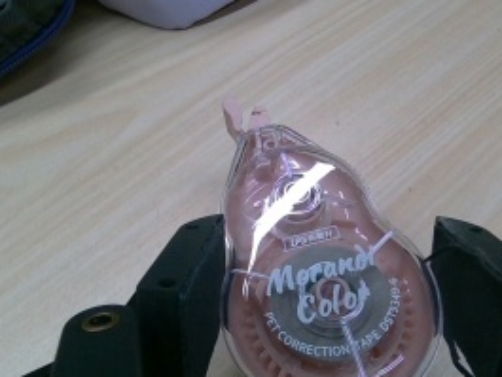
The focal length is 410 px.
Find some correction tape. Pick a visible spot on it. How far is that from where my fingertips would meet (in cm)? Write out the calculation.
Where the fingertips would meet: pixel (330, 254), depth ≈ 11.4 cm
Correction tape: pixel (330, 307), depth ≈ 8.0 cm
Forward = object depth - fingertip depth = 8.0 - 11.4 = -3.4 cm
Right of the fingertips ≈ -0.3 cm
Down from the fingertips ≈ 0.8 cm
Distance = √(forward² + right² + down²) = √((-3.4)² + (-0.3)² + 0.8²) = 3.5 cm
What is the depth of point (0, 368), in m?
0.117
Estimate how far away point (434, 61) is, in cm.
18.9
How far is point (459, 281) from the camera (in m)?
0.085
